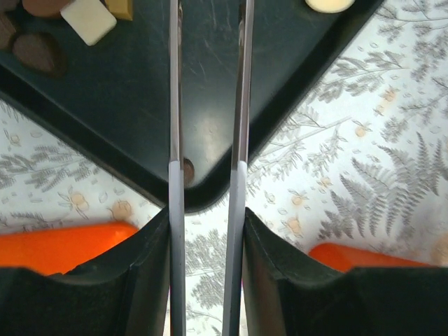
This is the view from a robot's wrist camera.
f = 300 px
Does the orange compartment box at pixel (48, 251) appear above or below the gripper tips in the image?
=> below
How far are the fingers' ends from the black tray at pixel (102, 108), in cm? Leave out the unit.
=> 14.4
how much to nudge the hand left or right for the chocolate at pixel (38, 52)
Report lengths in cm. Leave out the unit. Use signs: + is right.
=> -12.0
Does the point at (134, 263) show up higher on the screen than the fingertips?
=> no
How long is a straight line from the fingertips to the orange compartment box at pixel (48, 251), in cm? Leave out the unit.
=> 18.9
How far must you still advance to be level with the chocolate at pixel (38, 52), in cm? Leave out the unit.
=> 11.7
